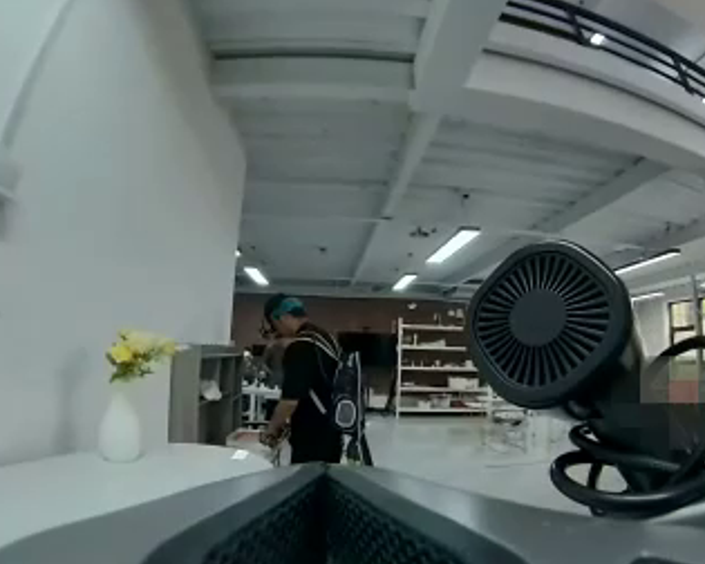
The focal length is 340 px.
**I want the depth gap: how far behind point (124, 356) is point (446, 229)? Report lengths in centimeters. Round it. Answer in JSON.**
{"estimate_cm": 323}

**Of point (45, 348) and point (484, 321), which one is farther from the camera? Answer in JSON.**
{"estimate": "point (45, 348)"}

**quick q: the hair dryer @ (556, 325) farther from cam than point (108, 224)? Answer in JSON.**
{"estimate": false}

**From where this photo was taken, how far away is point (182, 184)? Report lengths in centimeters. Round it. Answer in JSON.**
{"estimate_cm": 143}

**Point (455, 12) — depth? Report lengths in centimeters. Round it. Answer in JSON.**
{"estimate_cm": 119}

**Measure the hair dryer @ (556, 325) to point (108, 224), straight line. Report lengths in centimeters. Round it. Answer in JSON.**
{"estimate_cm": 115}

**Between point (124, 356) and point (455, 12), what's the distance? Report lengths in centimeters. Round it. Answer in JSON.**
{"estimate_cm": 169}

